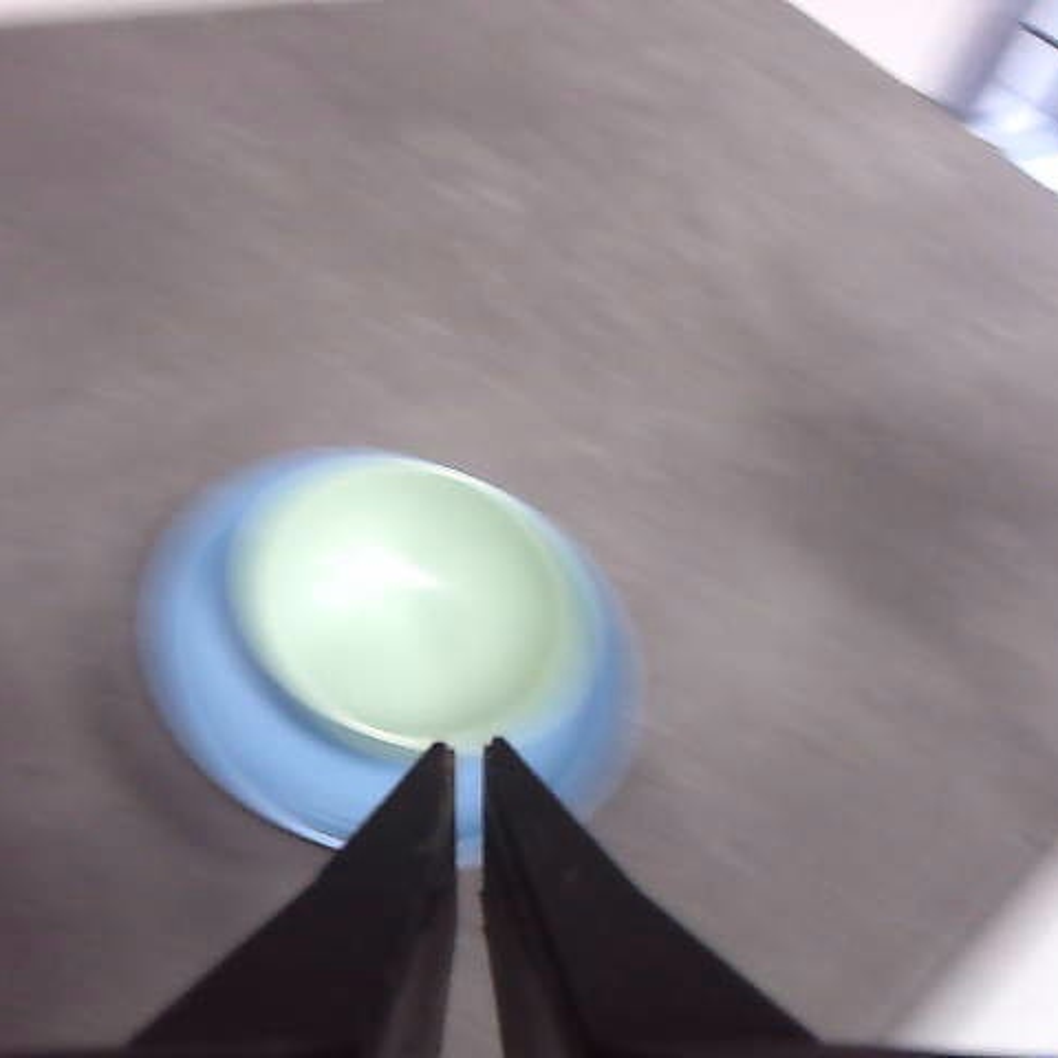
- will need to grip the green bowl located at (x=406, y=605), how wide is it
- about 13.7 centimeters
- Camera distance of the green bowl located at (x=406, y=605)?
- about 45.9 centimeters
